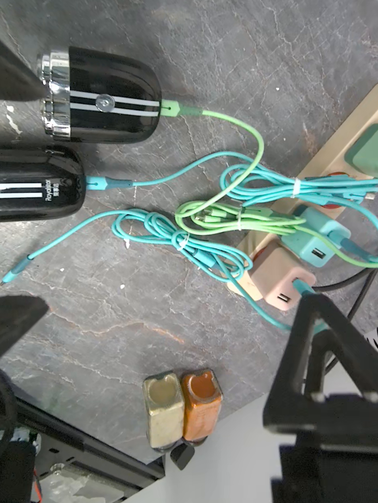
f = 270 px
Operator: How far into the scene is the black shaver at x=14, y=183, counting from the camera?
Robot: 16.4 cm
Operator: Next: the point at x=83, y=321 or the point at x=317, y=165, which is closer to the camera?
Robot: The point at x=317, y=165
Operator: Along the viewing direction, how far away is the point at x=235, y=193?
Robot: 21.3 cm
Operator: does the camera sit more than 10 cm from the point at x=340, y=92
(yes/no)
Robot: Yes
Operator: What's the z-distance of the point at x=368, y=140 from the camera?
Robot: 21.5 cm
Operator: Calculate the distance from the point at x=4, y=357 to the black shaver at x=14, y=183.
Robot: 20.5 cm
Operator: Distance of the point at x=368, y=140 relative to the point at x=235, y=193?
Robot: 11.9 cm
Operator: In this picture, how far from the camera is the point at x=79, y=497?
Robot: 50.2 cm
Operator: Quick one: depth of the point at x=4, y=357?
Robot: 29.4 cm
